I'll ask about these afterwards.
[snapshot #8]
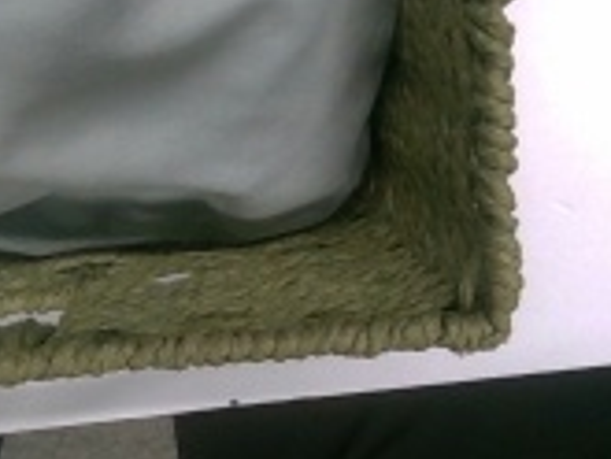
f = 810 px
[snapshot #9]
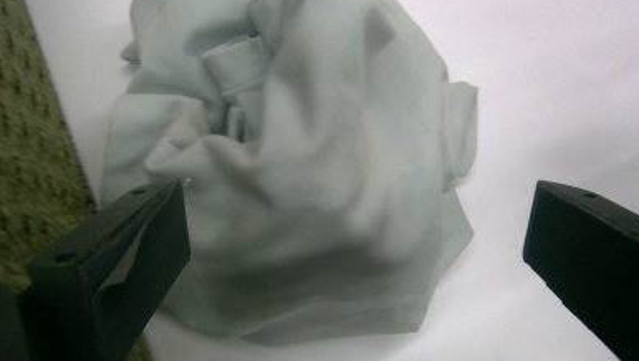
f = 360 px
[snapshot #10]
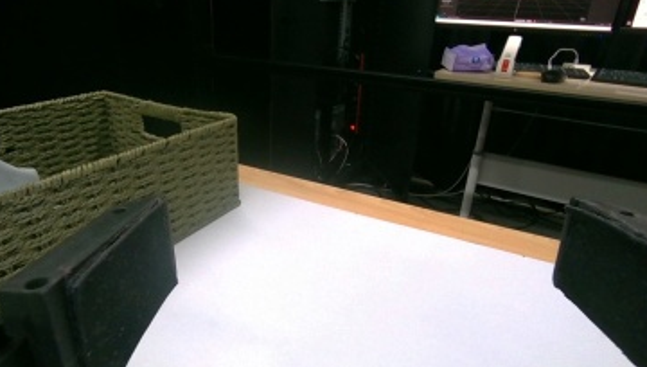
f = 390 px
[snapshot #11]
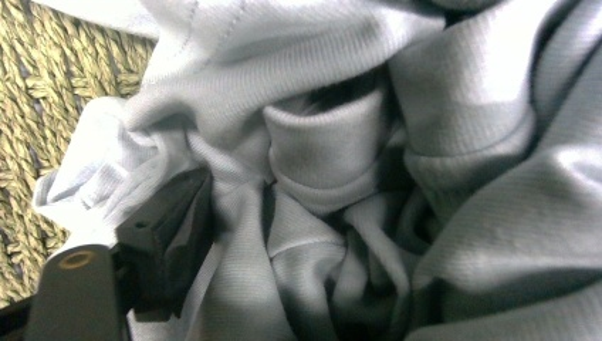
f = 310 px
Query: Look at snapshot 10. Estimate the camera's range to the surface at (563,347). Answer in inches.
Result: Around 12.1 inches.
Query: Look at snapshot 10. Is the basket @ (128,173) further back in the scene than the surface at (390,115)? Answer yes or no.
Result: no
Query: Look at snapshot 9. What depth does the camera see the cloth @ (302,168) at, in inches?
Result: That's 3.7 inches.
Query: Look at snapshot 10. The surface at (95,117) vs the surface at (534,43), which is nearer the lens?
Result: Pretty sure it's the surface at (95,117).
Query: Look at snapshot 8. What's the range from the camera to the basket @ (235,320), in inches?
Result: Its depth is about 6.3 inches.
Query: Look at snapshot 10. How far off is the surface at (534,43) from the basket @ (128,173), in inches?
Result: It's about 61.0 inches.
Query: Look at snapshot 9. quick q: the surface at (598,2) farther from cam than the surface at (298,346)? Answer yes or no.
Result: yes
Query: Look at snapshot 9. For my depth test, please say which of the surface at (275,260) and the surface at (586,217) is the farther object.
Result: The surface at (275,260) is further.
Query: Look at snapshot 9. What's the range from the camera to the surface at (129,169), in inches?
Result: About 6.4 inches from the camera.
